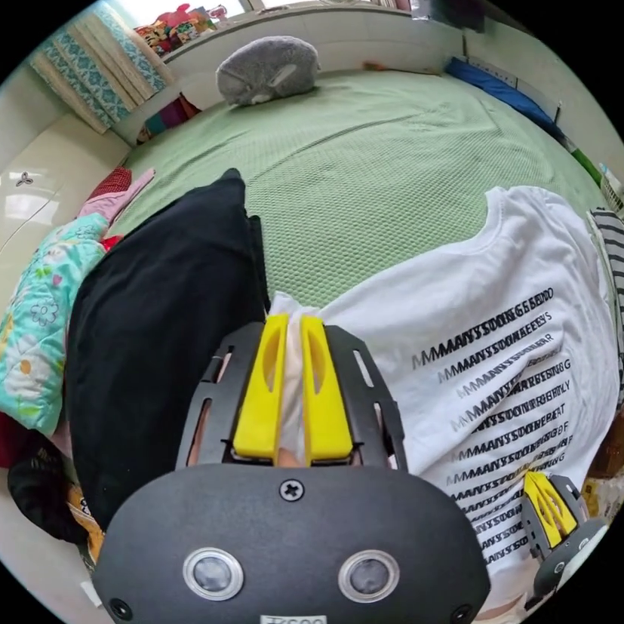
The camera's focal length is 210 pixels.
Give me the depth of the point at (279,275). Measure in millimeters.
~313 mm.
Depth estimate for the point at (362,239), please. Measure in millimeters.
~310 mm.
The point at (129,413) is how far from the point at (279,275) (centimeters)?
~26 cm.
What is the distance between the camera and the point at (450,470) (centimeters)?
~18 cm.
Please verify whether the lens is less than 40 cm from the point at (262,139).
Nope.
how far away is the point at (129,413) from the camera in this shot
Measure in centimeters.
~15 cm.
